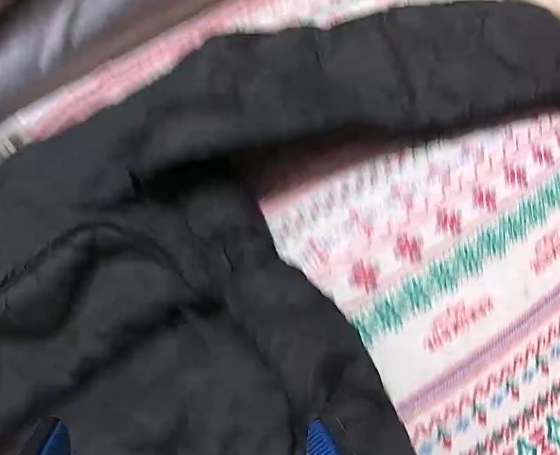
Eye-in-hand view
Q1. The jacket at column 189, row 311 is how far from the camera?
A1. About 200 mm.

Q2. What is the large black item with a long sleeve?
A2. A black jacket

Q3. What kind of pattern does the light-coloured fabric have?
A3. It has rows of stripes and small knit-style motifs in pink, red, green and other colours.

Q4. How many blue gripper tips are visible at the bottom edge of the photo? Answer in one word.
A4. Two

